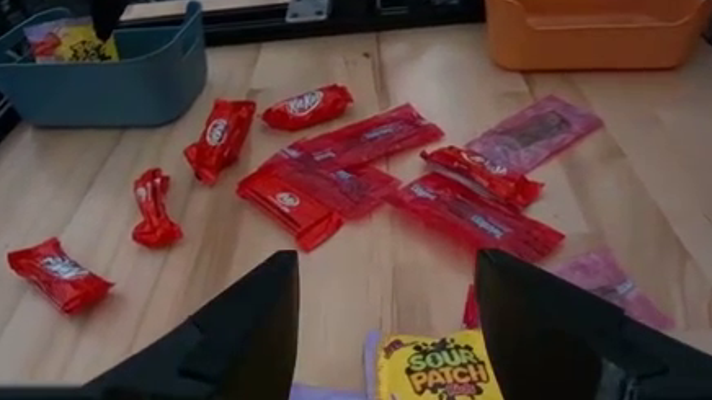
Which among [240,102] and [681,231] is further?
[240,102]

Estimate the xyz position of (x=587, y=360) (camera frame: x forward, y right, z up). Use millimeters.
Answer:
(68, 29, -20)

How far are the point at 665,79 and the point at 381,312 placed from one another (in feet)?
1.20

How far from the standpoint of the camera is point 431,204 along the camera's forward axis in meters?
0.38

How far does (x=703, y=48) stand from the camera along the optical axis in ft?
1.75

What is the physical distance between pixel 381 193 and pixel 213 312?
32.6cm

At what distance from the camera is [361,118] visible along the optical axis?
1.599 feet

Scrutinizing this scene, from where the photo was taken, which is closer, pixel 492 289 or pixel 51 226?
pixel 492 289

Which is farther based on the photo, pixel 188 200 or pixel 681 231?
pixel 188 200

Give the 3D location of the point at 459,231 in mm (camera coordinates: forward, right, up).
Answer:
(359, 69, -21)

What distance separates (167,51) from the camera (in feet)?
1.54

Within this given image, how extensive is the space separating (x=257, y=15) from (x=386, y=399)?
538mm

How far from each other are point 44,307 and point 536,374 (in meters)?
0.36

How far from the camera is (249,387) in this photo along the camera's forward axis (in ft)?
0.22

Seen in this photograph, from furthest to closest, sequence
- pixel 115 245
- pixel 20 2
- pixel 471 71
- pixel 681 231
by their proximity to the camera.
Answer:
pixel 20 2 → pixel 471 71 → pixel 115 245 → pixel 681 231

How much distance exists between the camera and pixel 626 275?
0.33m

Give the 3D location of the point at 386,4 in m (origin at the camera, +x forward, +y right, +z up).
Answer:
(0.648, 0.037, 0.243)

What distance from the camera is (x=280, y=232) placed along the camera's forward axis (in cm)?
38.2

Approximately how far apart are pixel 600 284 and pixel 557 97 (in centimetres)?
22.5

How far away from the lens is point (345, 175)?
0.41 metres

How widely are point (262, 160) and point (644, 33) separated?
14.10 inches

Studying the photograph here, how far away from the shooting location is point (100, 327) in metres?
0.33

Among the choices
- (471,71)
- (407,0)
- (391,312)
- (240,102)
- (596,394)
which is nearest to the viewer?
(596,394)
